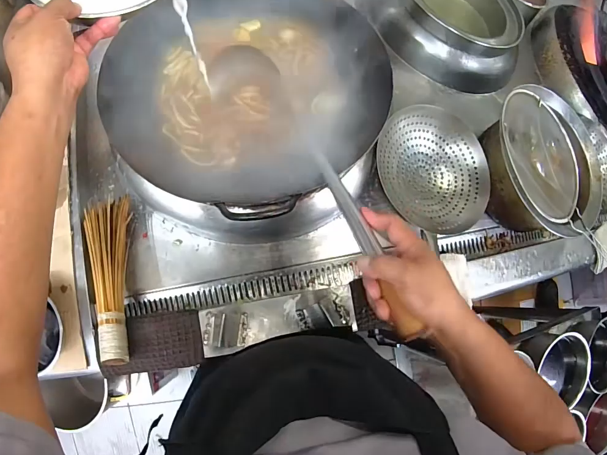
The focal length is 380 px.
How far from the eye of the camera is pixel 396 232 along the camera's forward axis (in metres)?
0.385

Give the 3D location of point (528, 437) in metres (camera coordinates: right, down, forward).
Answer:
(0.232, 0.190, 0.274)

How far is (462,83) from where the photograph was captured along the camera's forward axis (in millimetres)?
779

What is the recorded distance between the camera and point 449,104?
2.595 ft

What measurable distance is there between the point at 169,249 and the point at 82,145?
0.294 meters

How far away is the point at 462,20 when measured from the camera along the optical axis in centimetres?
75.2

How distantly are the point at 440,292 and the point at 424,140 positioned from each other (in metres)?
0.431

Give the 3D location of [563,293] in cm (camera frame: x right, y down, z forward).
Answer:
(128.9, 26.5, 147.5)

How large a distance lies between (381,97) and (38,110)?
46.0cm

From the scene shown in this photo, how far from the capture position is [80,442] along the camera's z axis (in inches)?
44.57

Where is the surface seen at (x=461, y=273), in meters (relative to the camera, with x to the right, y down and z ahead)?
(0.270, 0.071, 0.591)

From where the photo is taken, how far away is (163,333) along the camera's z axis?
56.9 cm

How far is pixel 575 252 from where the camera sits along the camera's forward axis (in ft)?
2.244

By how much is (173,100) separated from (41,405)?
0.500 metres

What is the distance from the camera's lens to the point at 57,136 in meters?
0.240

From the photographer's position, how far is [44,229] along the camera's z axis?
0.236m

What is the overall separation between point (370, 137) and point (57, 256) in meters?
0.570
